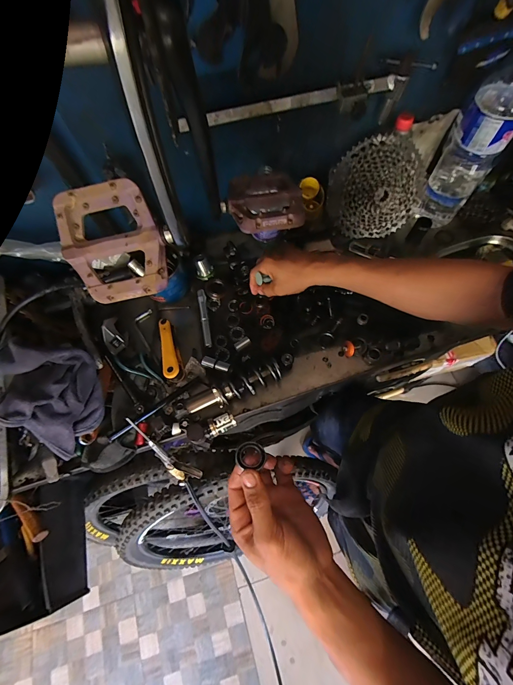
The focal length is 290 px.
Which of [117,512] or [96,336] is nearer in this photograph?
[96,336]

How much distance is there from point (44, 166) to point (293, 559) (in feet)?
2.044

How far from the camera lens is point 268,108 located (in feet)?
1.552

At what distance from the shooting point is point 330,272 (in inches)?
18.03

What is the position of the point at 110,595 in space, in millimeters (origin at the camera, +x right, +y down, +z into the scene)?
(-575, 996, 1155)

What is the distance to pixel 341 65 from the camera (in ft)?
1.881

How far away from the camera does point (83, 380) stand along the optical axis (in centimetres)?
48.6

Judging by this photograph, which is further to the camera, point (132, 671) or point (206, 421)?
point (132, 671)

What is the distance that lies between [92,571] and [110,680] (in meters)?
0.342

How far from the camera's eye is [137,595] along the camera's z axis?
1147 millimetres

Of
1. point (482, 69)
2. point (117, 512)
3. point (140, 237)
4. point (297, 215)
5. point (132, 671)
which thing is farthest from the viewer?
point (132, 671)

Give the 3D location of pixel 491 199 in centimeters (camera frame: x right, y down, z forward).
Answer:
(54.4, -33.1, 67.8)

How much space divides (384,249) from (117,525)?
1.160 m

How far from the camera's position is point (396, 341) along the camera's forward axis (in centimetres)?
55.8

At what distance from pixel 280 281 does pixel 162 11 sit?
344 millimetres

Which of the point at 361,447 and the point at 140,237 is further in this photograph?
the point at 361,447

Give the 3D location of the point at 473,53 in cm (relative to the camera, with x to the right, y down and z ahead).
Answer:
(35.6, -47.4, 48.1)

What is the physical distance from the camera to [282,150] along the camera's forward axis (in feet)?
1.844

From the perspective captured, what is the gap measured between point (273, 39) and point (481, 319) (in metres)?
0.481

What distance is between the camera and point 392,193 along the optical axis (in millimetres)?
591

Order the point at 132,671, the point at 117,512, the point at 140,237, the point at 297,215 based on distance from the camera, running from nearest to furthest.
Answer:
the point at 140,237, the point at 297,215, the point at 117,512, the point at 132,671

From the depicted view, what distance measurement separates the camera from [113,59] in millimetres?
181

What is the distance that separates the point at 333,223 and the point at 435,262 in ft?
1.034
